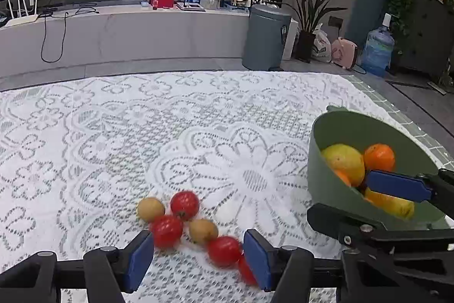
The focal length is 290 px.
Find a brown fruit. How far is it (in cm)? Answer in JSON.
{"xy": [150, 208], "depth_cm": 27.8}
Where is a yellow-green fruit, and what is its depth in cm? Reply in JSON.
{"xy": [341, 158], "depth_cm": 31.4}
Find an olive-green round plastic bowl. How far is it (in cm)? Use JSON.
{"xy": [361, 131], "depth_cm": 36.1}
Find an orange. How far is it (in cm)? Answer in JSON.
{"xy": [380, 156], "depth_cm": 30.2}
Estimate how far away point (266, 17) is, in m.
1.48
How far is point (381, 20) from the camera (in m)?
2.07
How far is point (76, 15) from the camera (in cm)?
136.4
